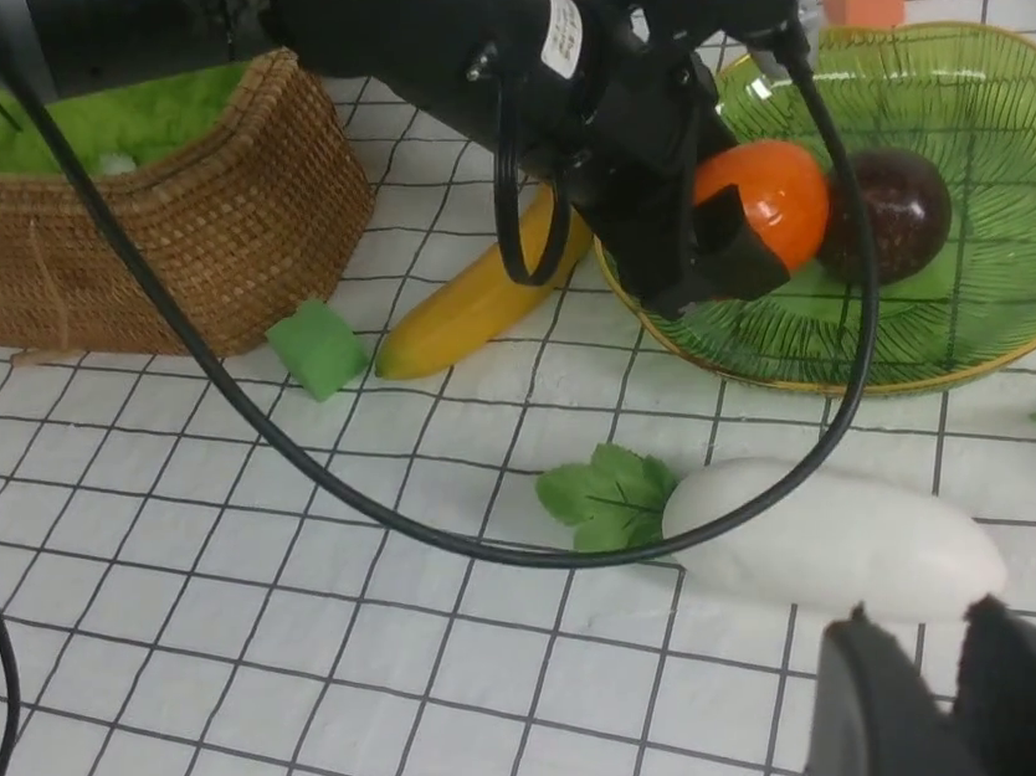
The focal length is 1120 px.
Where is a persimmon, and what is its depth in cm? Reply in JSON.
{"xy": [768, 199], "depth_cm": 45.7}
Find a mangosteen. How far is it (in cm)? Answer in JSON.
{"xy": [886, 211], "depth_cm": 49.9}
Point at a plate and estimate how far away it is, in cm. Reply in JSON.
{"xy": [1031, 323], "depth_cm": 49.8}
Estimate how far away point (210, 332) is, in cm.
62.5
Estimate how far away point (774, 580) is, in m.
0.435
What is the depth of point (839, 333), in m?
0.530
